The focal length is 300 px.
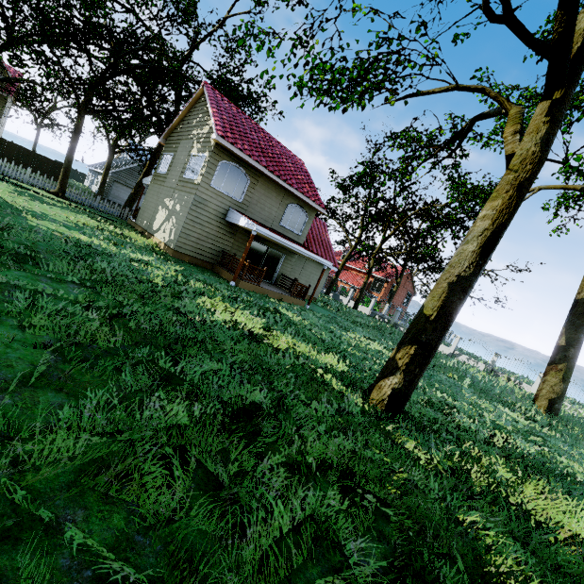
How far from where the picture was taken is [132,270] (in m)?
9.20

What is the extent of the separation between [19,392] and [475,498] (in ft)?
18.6

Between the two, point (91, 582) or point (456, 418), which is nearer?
point (91, 582)

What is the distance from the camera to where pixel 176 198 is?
16715 mm

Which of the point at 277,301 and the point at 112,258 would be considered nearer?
the point at 112,258

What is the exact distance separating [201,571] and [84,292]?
5009 mm

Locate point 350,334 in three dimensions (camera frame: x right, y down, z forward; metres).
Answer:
(2.99, 2.17, 15.45)

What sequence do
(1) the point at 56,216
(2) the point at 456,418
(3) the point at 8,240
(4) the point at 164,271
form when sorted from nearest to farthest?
(3) the point at 8,240, (2) the point at 456,418, (4) the point at 164,271, (1) the point at 56,216

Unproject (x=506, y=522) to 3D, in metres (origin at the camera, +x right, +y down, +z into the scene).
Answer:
(3.02, 3.24, 4.24)

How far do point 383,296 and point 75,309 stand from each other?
4837 cm

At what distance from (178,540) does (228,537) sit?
1.24 feet

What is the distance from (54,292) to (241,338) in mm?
3582

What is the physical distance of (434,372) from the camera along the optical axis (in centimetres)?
1498

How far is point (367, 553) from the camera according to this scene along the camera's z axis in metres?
2.74

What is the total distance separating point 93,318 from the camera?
4.96m

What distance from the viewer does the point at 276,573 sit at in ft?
7.28

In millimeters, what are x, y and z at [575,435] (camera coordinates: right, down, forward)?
(11796, 5961, 12543)

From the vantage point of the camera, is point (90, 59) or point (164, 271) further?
point (90, 59)

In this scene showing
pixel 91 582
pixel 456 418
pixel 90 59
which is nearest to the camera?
pixel 91 582

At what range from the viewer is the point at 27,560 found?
1692mm

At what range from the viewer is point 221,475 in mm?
2885

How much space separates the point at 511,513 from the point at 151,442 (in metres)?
4.77

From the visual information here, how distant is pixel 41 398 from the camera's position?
2859 mm
